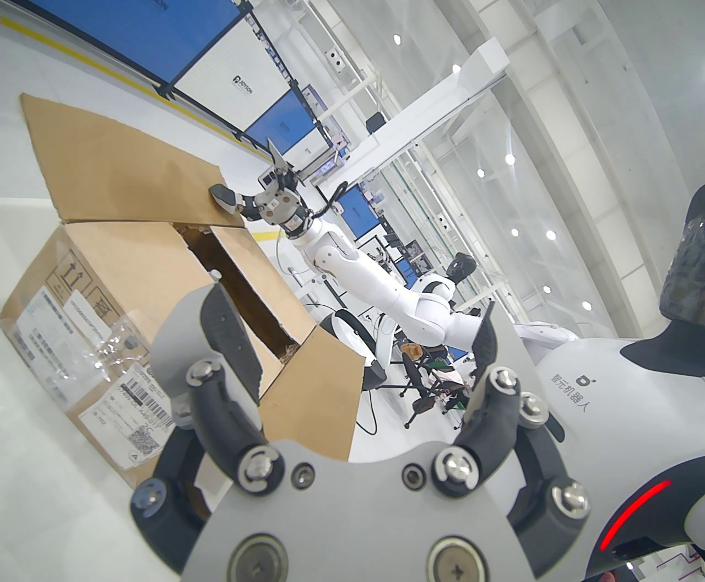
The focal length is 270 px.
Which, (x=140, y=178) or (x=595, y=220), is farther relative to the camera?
(x=595, y=220)

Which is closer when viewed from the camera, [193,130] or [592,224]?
[193,130]

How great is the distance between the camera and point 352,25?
6262 mm

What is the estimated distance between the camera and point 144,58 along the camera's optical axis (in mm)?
2015

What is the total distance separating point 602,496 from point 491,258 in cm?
834.9

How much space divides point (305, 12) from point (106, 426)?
28.737 ft

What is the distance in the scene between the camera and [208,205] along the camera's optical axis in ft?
1.311

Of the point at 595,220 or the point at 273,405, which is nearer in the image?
the point at 273,405

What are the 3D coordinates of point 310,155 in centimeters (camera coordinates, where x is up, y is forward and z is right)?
(288.7, 553.9, -104.8)

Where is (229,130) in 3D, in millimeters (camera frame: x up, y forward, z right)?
(2241, 3572, -1817)

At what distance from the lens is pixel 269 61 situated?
276.4 cm

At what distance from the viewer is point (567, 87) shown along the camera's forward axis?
18.301ft

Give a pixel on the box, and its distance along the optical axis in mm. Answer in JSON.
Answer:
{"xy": [109, 286], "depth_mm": 210}

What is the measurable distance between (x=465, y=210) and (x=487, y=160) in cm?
144.9

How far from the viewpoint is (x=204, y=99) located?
9.081ft

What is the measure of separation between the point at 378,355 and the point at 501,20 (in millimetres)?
7770

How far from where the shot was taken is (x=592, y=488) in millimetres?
294

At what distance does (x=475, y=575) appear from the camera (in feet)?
0.161
